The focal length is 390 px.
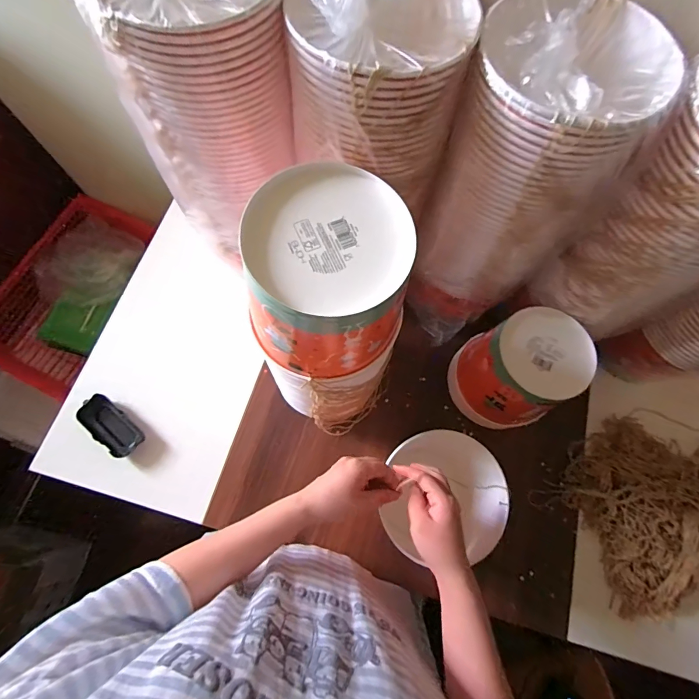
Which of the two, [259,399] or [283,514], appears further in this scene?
[259,399]

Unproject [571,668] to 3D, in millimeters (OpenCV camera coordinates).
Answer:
(456, 656, 800)

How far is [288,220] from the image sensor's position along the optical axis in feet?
0.99

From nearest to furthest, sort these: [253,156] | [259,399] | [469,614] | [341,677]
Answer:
[341,677] → [469,614] → [253,156] → [259,399]

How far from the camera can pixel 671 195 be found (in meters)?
0.35

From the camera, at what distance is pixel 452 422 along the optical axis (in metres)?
0.67

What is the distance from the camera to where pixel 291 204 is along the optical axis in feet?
1.00

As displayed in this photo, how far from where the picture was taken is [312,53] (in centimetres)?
31.0

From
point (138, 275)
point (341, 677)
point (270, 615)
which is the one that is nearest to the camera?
point (341, 677)

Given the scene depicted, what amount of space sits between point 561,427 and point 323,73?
2.056 ft

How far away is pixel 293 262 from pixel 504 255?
0.971 ft

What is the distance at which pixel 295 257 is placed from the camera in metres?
0.29

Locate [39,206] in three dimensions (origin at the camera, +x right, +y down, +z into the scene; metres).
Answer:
(-0.832, -0.384, 1.045)

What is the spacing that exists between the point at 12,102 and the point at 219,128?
0.85 meters

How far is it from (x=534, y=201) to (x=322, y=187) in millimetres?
212

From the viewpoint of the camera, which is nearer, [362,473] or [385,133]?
[385,133]

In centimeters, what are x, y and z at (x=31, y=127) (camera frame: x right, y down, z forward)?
(-75.2, -52.5, 92.0)

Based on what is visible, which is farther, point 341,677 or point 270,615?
point 270,615

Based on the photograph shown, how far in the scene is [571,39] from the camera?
31.7cm

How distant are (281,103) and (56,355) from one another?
3.114 feet

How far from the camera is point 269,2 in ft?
1.06

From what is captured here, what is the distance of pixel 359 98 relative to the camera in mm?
321

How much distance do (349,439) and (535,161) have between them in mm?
472
